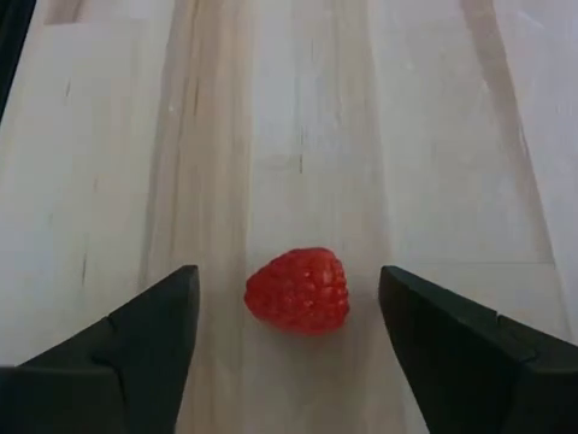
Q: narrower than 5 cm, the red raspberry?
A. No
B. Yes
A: B
